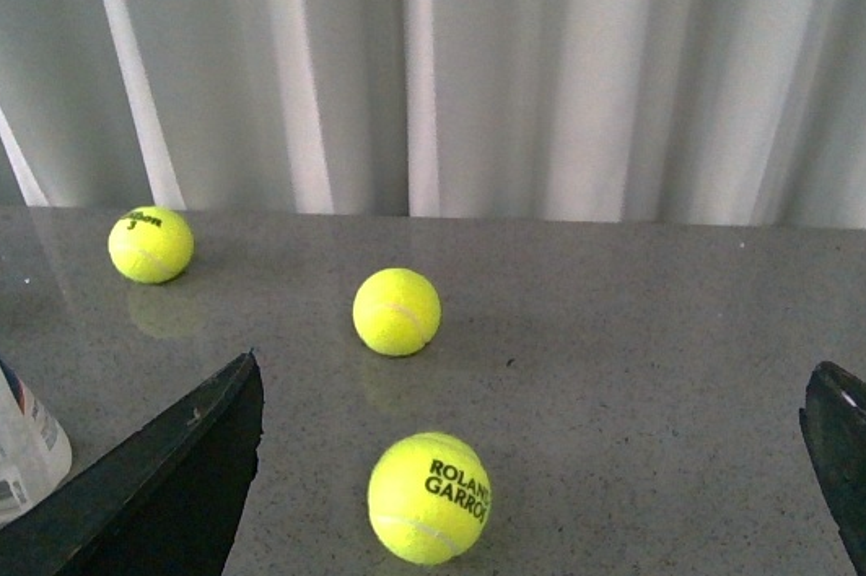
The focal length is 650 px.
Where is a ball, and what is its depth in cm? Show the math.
Location: (430, 484)
Opposite edges: (429, 433), (429, 563)
Apparent size = 563 − 433 = 130 px
Real size ≈ 6.5 cm
Depth = focal length × real size / apparent size = 650 × 6.5 / 130 = 32.5 cm
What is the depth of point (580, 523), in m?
0.39
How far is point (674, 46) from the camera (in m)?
0.65
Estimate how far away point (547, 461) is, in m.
0.42
